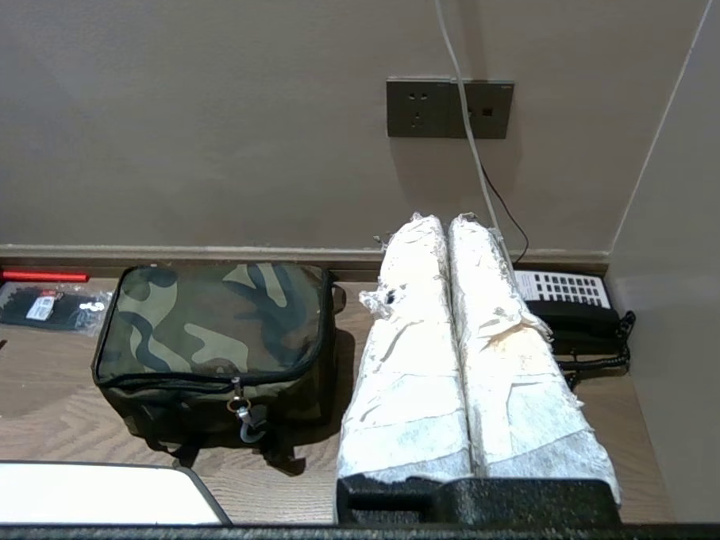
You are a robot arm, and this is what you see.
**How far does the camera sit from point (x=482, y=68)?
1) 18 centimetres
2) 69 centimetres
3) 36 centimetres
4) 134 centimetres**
2

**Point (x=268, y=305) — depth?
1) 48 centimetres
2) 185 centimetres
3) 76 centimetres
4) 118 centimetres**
3

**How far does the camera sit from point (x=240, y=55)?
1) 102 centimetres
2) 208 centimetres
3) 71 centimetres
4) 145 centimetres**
3

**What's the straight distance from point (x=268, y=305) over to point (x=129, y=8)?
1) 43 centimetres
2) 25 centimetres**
1

